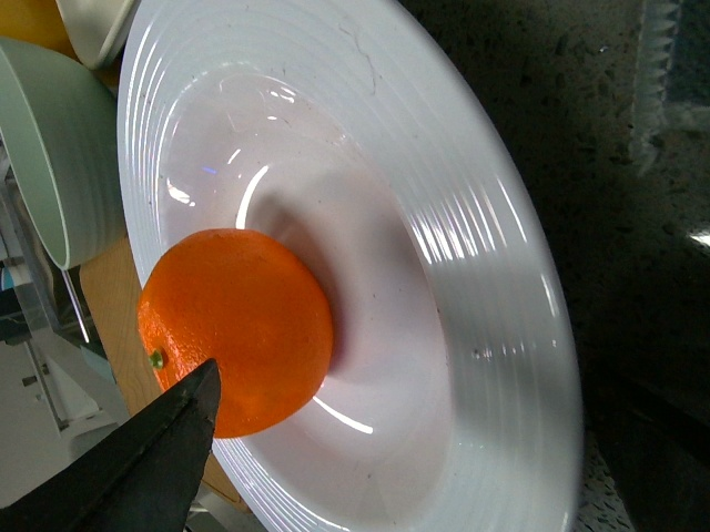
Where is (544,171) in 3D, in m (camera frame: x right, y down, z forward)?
(0.041, -0.022, 0.096)

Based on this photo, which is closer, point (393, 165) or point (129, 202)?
point (393, 165)

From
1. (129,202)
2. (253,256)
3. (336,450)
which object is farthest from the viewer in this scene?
(129,202)

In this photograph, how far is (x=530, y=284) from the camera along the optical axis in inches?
2.88

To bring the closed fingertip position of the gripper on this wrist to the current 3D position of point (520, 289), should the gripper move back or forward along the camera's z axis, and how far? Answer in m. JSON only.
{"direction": "back", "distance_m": 0.025}

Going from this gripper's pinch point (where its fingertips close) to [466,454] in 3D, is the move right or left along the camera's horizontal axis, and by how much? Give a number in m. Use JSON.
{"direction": "right", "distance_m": 0.017}

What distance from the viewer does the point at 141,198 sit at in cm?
20.1

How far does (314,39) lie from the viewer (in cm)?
9.3

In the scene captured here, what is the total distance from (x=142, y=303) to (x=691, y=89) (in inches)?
6.04

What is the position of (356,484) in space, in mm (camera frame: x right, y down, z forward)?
(0, 80, 164)

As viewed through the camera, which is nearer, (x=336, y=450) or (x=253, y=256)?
(x=253, y=256)

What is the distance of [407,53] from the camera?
0.250 ft

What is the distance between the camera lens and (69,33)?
0.271 meters

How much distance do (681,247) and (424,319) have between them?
0.215 ft

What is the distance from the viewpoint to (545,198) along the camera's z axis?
0.098 metres

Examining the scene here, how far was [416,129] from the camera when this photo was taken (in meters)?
0.081

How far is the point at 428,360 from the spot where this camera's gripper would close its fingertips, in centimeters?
3.5

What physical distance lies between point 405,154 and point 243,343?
8.0 centimetres

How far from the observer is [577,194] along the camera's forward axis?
92 millimetres

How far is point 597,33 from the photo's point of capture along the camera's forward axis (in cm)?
8.0

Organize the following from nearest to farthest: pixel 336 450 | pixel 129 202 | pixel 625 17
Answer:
pixel 625 17 → pixel 336 450 → pixel 129 202

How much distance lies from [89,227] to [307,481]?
0.184 metres

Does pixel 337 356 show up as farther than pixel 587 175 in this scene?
Yes

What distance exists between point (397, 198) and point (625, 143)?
0.044 meters

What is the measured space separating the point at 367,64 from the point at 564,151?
4.4 cm

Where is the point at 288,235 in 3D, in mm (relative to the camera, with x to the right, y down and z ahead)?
(-25, -14, 168)

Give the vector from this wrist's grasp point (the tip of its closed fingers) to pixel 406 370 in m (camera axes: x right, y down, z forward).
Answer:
(0.009, 0.009, 0.041)
